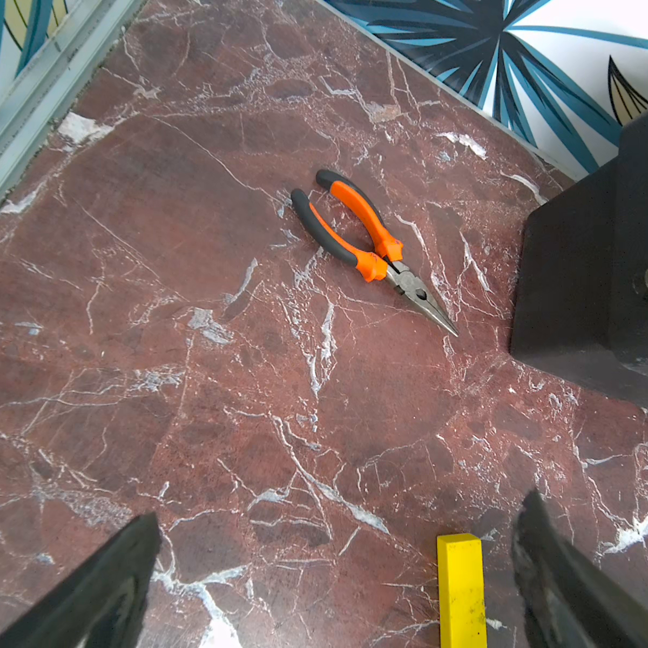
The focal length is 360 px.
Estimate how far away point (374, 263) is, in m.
0.276
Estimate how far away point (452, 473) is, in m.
0.287
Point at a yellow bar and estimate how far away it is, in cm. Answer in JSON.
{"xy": [461, 584], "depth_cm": 25.7}
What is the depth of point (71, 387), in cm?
22.0
